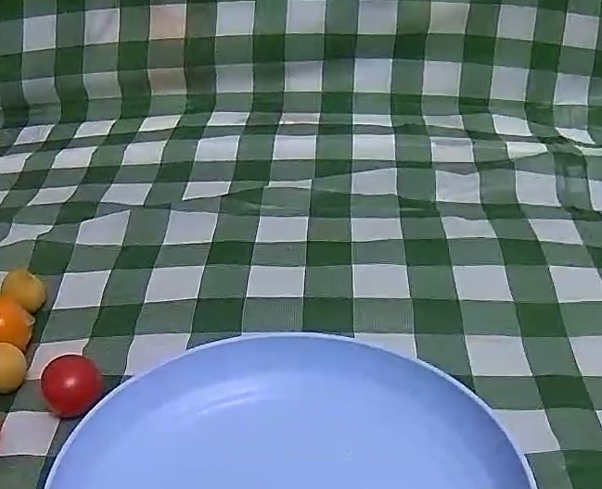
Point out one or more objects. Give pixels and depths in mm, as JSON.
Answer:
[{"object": "smooth round blue plate", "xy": [339, 453], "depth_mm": 304}]

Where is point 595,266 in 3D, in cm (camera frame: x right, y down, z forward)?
(19.1, 1.0, 42.7)

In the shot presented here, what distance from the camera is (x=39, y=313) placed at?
1.343 ft

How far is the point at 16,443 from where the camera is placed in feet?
1.052

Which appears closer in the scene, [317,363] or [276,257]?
[317,363]

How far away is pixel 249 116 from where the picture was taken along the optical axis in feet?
2.020

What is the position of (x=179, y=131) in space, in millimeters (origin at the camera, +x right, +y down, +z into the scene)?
(-106, -99, 594)

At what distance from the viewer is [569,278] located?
41.8cm

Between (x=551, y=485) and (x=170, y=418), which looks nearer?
(x=551, y=485)

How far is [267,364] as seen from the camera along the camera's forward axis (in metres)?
0.339

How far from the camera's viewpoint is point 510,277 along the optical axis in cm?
42.0

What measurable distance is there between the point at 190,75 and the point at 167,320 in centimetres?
30.6

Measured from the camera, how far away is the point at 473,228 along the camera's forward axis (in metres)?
0.465

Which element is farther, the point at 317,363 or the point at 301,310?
the point at 301,310

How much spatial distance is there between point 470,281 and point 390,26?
289mm

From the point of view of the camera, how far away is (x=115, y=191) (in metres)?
0.524

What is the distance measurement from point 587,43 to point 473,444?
0.451 meters

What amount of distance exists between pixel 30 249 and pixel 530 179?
37.0cm
